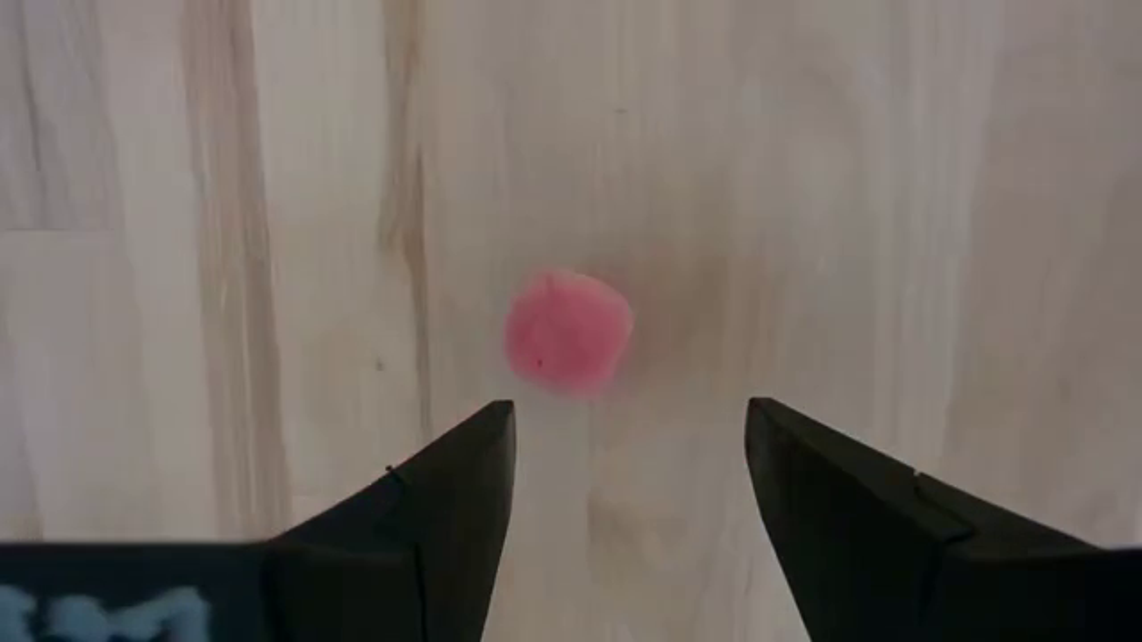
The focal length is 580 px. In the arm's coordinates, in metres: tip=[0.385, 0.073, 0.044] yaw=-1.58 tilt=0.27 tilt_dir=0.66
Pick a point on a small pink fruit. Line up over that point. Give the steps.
Small pink fruit: pixel (570, 332)
Going straight down, the gripper lands at: (643, 367)
Offset right in the image: about -0.017 m
Offset up in the image: about 0.011 m
Image right, in the arm's axes = (cos(yaw), sin(yaw)) = (cos(-1.58), sin(-1.58)) = (-0.009, -1.000)
Image up, in the arm's axes = (-sin(yaw), cos(yaw)) = (1.000, -0.009)
Move = offset right * image right + offset up * image up = -0.017 * (-0.009, -1.000) + 0.011 * (1.000, -0.009) = (0.011, 0.017) m
New position = tip + move = (0.385, 0.073) + (0.011, 0.017) = (0.396, 0.090) m
Length of the move = sqrt(0.011^2 + 0.017^2) = 0.02025 m
Already lined up (within 0.02 m)? 0.02025 >= 0.02, so no
